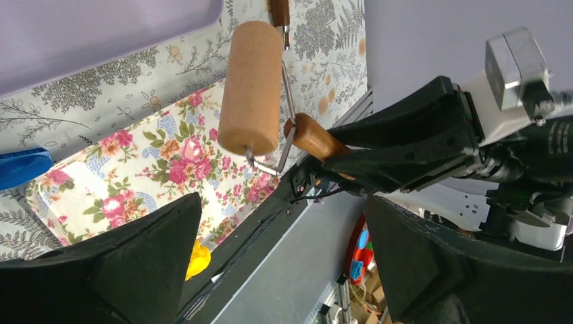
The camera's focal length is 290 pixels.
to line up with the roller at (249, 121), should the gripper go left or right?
left
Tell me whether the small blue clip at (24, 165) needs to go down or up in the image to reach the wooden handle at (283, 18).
up
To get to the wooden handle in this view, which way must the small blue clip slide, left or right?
right
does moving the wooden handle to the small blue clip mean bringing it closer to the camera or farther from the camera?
closer
